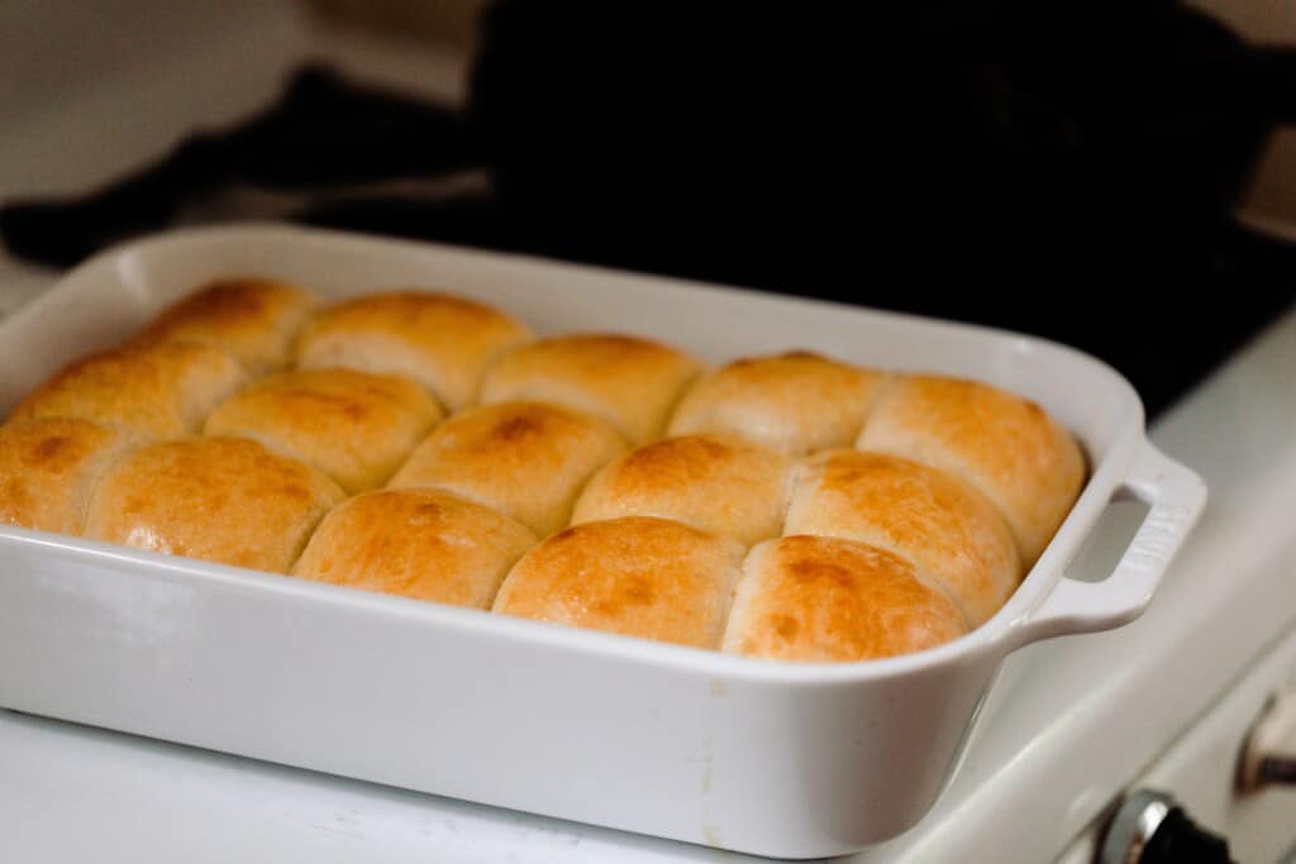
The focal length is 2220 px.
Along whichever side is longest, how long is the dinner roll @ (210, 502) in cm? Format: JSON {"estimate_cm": 6.6}
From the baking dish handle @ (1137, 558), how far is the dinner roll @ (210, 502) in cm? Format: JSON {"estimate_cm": 24.8}
